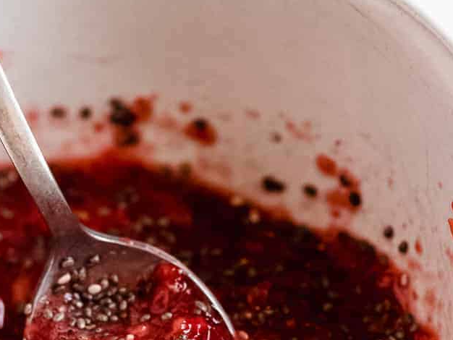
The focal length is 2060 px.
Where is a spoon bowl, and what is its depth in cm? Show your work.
Location: (105, 287)
Opposite edges: (37, 287), (212, 293)
Size in the image = sqrt((212 - 37)**2 + (293 - 287)**2) = 175 px
True size ~ 3.0 cm
Distance = focal length * true size / size in the image = 2060 * 3.0 / 175 = 35.3 cm
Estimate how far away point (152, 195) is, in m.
0.38
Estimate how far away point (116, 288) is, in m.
0.35
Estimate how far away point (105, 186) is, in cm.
38.0
